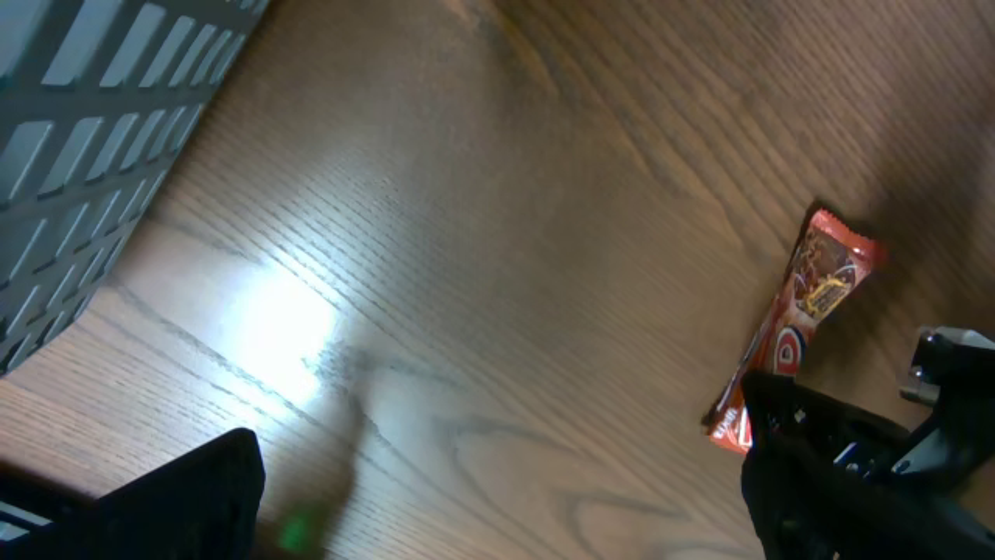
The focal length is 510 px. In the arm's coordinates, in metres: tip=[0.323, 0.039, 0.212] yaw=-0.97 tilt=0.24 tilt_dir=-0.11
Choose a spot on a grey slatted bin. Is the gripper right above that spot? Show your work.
Grey slatted bin: pixel (115, 64)
Going straight down, the gripper lands at: (442, 236)
Gap right in the picture ≈ -0.103 m
Gap up in the picture ≈ 0.078 m
Picture right, in the arm's axes = (cos(yaw), sin(yaw)) = (cos(-0.97), sin(-0.97)) = (0.565, -0.825)
Picture up, in the arm's axes = (-sin(yaw), cos(yaw)) = (0.825, 0.565)
Move = gap right · picture right + gap up · picture up = -0.103 · (0.565, -0.825) + 0.078 · (0.825, 0.565) = (0.006, 0.129) m
Target = tip + move = (0.323, 0.039) + (0.006, 0.129) = (0.329, 0.168) m
Distance to move = √(0.006² + 0.129²) = 0.129 m
Lined up (within 0.02 m)? 0.129 ≥ 0.02, so no
